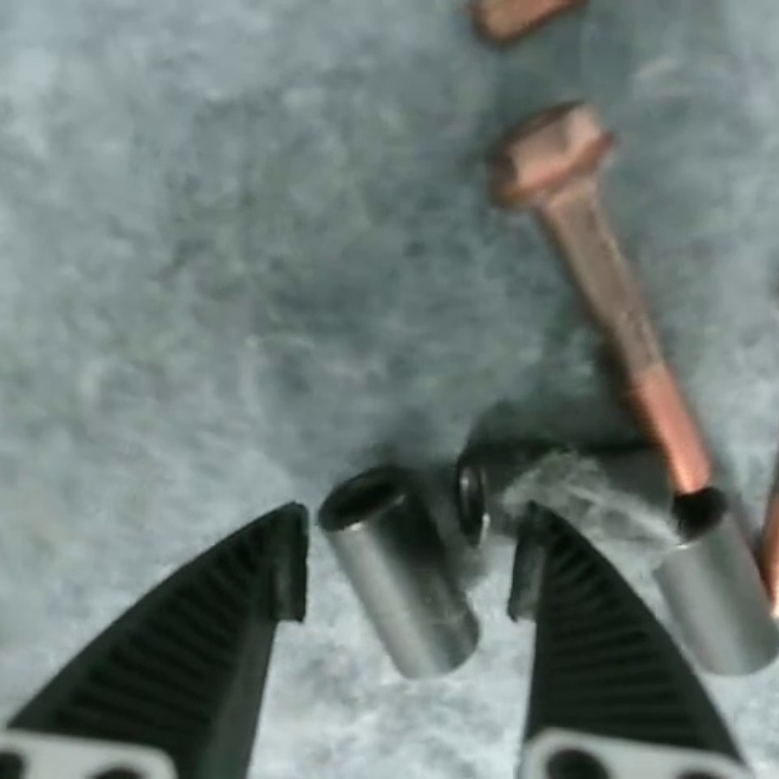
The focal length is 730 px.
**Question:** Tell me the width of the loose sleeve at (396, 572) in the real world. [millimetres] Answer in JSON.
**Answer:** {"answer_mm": 17}

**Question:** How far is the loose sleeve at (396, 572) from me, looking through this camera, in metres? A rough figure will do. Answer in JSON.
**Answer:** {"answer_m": 0.12}

